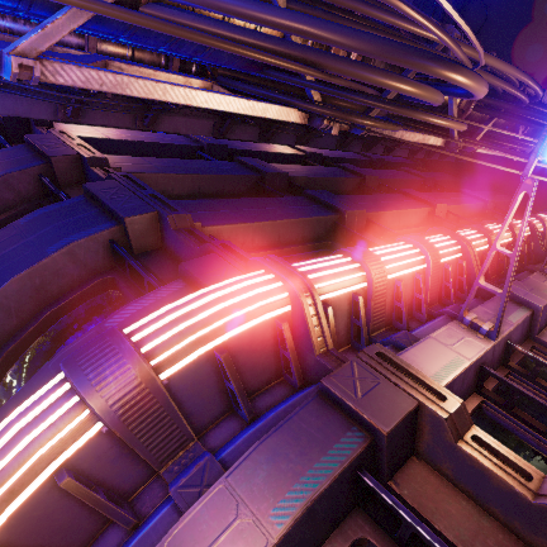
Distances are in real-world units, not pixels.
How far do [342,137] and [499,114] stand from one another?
5.13 metres

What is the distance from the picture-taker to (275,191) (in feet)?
36.3

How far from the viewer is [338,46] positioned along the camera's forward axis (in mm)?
3935

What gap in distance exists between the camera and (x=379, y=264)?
5.86m

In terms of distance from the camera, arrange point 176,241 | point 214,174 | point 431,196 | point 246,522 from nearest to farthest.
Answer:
point 246,522
point 176,241
point 214,174
point 431,196

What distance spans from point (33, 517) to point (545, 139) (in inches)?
260

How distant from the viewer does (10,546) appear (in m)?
3.42

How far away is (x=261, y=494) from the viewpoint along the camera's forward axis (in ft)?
10.2

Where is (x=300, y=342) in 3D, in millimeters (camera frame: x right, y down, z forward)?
(334, 805, 4669)

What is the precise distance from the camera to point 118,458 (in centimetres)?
371

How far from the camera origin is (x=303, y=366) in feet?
15.4

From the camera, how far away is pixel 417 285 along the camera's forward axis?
22.2 ft

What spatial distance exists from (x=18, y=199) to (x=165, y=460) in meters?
6.25

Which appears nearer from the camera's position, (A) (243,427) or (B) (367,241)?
(A) (243,427)

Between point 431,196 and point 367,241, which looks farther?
point 431,196

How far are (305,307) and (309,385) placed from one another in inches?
36.3

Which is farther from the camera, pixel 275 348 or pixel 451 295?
pixel 451 295

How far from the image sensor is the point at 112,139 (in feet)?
38.0

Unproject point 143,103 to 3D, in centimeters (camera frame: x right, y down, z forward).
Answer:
(-259, -345, 857)

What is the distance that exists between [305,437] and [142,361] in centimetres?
156

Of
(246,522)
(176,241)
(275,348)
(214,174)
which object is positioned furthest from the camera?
(214,174)

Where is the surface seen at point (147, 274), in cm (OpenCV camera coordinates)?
(-163, 2, 548)

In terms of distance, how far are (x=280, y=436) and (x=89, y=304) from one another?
3832 mm
